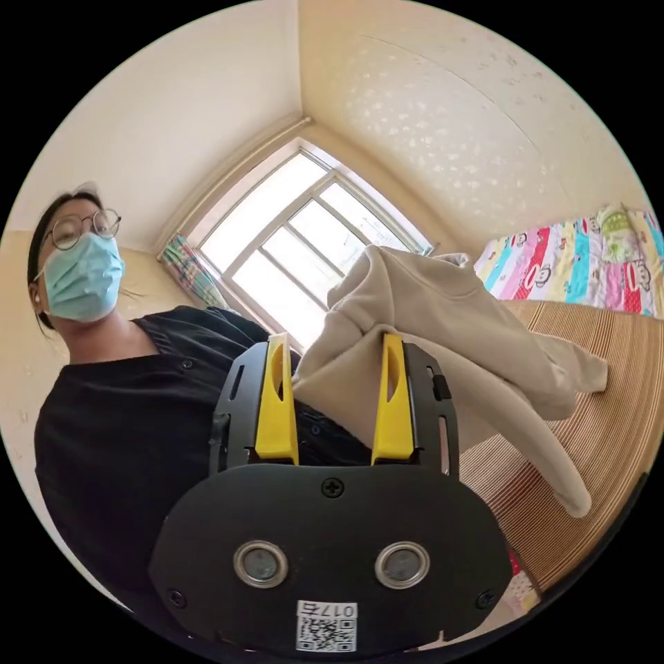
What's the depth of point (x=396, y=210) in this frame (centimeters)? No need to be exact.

~179 centimeters

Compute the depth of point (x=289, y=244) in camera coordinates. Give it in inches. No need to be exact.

~82 inches

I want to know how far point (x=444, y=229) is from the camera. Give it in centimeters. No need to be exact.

~180 centimeters

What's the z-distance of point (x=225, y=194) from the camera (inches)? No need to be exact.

~66 inches

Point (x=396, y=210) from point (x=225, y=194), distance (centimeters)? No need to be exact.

~198 centimeters

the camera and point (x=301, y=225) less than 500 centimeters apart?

yes

